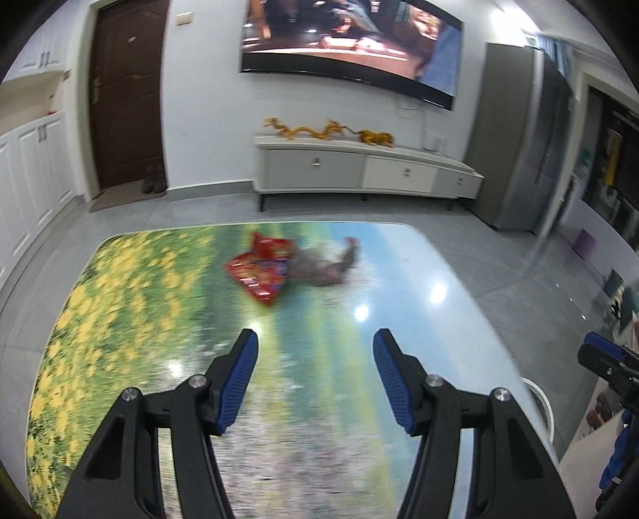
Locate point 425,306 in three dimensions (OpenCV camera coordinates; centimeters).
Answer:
(13.4, 4.5, 27.8)

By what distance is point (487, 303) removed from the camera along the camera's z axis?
0.97 meters

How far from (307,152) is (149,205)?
44.07 inches

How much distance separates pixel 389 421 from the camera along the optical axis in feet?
0.56

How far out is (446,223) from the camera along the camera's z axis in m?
1.59

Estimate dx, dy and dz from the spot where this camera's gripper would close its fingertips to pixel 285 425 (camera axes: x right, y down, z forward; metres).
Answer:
(-0.024, 0.088, 0.032)

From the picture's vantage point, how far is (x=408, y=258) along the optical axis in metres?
0.35

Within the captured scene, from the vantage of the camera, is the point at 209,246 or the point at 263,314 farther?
the point at 209,246

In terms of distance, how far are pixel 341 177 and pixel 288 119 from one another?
0.50m

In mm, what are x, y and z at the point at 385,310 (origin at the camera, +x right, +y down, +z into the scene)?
(78, 47, 269)

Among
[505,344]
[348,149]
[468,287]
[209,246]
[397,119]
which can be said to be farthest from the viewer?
[397,119]

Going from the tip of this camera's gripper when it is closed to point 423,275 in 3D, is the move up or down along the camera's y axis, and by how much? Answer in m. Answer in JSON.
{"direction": "up", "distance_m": 0.026}

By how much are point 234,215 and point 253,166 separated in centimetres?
39.6

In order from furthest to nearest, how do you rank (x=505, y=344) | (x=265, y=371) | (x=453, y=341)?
(x=505, y=344)
(x=453, y=341)
(x=265, y=371)

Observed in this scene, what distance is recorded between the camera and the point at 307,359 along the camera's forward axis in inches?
8.36

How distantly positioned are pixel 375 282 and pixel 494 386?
0.20 meters

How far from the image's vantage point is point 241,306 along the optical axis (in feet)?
0.82

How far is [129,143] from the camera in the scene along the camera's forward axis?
4.716 feet

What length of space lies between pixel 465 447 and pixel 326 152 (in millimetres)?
1367

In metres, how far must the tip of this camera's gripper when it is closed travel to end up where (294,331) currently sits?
0.11

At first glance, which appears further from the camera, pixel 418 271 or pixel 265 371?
pixel 418 271

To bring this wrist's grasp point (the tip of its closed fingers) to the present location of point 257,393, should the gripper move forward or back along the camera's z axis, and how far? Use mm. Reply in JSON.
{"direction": "forward", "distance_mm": 51}

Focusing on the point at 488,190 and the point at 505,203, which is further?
the point at 488,190

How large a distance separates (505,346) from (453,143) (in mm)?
1731

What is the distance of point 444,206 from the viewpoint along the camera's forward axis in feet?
6.04

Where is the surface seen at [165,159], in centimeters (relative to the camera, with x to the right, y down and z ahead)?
(-96.6, -70.3, 123.8)

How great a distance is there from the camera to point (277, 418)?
0.547 feet
